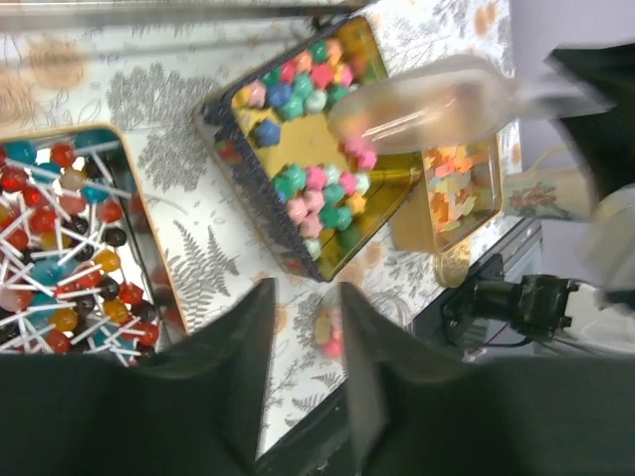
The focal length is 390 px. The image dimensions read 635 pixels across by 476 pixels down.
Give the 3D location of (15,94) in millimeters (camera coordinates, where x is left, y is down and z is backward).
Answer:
(173, -82, -218)

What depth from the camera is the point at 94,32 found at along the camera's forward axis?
24.3 centimetres

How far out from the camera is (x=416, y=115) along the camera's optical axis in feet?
0.808

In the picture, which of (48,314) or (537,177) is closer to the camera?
(48,314)

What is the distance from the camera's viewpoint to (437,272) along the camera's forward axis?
54.0cm

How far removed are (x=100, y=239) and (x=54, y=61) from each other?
11.0cm

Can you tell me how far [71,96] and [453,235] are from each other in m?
0.425

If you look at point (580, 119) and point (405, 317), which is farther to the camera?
point (405, 317)

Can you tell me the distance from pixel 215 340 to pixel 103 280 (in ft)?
0.644

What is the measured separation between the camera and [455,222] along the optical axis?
525mm

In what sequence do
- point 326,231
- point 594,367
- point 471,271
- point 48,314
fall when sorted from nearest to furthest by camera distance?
1. point 594,367
2. point 48,314
3. point 326,231
4. point 471,271

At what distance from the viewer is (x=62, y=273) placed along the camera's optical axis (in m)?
0.223

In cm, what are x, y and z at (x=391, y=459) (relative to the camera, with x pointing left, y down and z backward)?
(-1.2, 3.5, -6.1)

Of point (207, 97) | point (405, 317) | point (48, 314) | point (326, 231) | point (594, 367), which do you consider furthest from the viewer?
point (405, 317)

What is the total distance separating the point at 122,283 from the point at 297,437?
0.240m

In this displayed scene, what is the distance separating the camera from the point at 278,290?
35.8cm

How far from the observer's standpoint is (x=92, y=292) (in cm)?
23.7

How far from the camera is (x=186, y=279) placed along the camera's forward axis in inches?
11.68

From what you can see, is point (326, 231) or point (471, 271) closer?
point (326, 231)

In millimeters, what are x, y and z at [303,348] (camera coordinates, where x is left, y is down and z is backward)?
(14, 109, -384)

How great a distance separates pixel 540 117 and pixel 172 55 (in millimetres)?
253

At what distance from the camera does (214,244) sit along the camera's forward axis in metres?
0.311

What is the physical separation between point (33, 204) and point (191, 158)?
0.109 meters
